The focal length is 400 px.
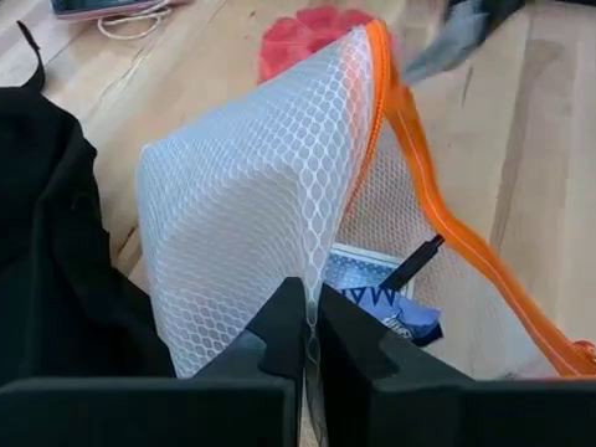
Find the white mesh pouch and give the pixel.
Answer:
[255,186]

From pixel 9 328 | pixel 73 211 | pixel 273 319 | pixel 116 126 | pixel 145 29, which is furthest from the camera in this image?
pixel 145 29

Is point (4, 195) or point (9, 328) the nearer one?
point (9, 328)

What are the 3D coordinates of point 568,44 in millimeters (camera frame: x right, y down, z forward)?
(256, -171, 400)

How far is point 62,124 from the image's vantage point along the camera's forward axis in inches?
10.36

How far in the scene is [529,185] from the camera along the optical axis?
1.022 feet

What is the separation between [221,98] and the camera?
36.7cm

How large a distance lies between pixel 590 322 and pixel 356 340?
253 millimetres

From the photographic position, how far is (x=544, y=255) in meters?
0.280

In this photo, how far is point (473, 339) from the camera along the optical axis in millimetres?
249

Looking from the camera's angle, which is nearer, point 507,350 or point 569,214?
point 507,350

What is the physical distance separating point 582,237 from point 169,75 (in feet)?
1.213

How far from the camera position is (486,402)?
36mm

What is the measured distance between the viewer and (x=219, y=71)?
1.272ft

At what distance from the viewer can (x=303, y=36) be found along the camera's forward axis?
0.384m

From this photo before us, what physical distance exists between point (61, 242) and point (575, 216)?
1.117ft

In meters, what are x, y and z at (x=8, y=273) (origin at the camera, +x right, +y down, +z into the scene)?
(-0.177, 0.031, 0.231)

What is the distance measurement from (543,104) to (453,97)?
0.073 meters
